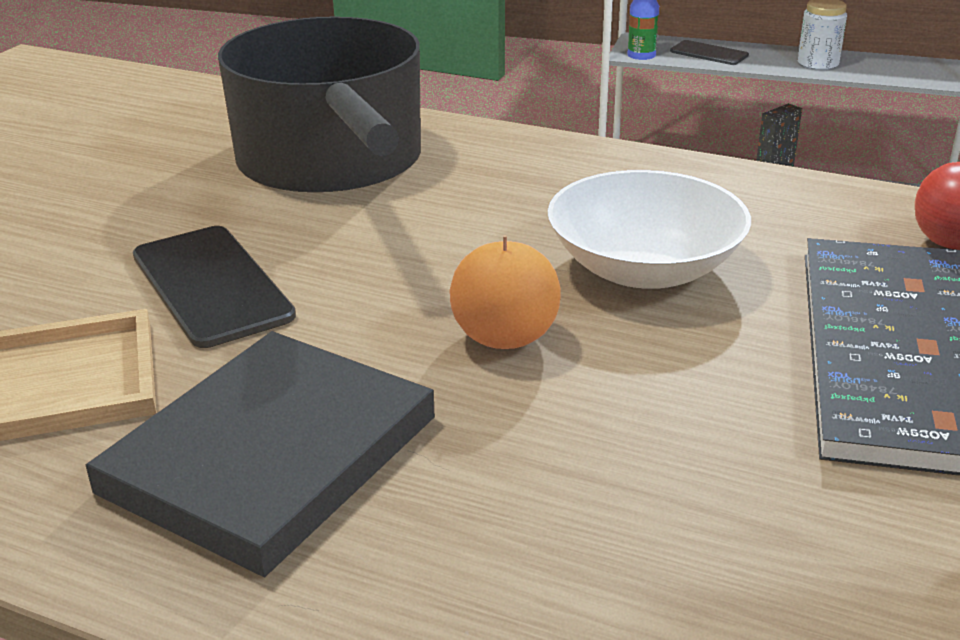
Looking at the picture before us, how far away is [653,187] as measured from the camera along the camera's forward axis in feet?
2.874

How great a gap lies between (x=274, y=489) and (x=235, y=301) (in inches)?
8.73

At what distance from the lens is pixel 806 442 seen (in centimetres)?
66.4

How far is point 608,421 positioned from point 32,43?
3.289 metres

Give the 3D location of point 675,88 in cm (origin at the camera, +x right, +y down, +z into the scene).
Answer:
(53.3, -63.1, 311.2)

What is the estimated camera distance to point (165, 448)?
63.2 centimetres

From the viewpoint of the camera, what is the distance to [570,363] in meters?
0.735

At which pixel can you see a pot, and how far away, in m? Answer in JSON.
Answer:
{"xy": [304, 117], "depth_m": 0.912}

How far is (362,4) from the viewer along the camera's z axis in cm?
322.5

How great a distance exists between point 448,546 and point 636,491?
0.111m

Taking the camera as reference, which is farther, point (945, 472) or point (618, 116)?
point (618, 116)

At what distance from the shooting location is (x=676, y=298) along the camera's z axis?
0.801 meters

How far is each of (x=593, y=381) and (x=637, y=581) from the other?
17.2 centimetres

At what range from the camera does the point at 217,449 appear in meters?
0.631

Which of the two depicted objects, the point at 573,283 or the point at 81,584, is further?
the point at 573,283

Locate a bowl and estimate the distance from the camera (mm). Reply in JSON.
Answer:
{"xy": [648, 226], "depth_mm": 873}

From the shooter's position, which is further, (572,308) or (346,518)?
(572,308)

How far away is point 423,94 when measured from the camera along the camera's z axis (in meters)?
3.099

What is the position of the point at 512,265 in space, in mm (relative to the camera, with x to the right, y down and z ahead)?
(20, -34, 714)
